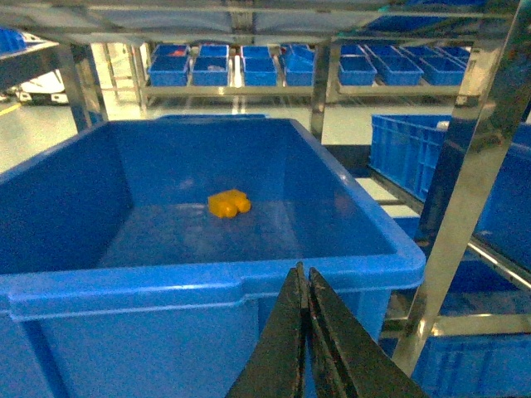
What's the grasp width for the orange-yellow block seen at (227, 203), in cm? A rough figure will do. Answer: approx. 7 centimeters
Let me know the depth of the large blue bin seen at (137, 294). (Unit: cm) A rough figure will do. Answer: approx. 18 centimeters
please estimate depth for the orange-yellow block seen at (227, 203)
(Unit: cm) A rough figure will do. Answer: approx. 61 centimeters
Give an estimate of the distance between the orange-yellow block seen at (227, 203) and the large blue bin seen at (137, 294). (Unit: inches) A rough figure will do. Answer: approx. 17 inches
